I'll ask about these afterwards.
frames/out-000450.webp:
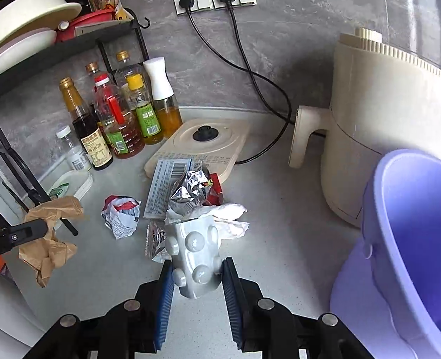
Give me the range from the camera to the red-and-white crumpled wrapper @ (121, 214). 29.3 cm
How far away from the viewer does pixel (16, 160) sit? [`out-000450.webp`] 21.6 cm
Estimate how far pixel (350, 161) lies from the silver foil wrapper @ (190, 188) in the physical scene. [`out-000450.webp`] 21.4 cm
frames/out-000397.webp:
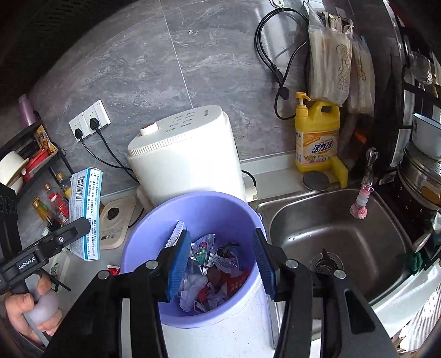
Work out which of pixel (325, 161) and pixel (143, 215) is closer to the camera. Pixel (325, 161)
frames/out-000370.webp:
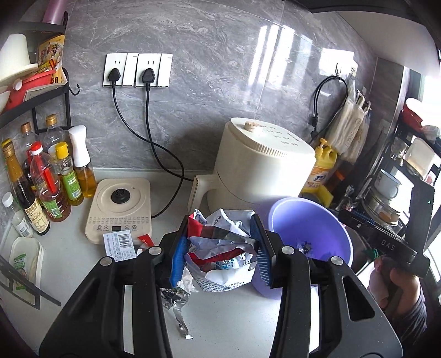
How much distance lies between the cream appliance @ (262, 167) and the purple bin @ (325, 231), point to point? 21.6 cm
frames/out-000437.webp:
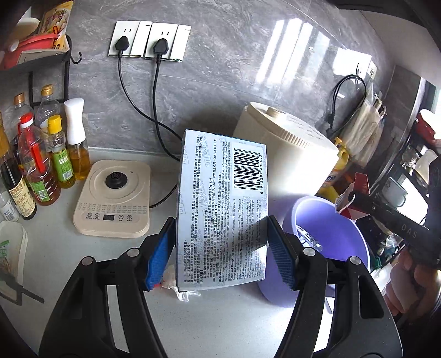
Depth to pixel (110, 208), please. 29.6 cm
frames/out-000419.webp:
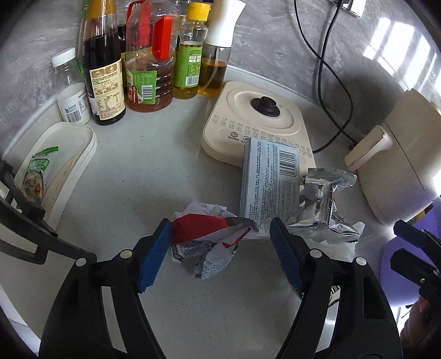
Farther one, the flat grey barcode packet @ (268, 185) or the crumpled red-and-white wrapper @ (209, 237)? The flat grey barcode packet
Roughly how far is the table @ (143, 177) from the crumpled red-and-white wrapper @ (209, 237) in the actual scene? 12.1 cm
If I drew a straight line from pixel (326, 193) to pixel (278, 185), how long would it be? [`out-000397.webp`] 14.6 cm
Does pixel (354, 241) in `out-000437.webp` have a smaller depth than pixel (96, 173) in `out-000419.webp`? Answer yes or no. No
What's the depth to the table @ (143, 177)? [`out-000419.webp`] 18.8 cm
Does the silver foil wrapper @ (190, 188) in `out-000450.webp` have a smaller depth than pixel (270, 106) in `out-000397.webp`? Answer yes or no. Yes
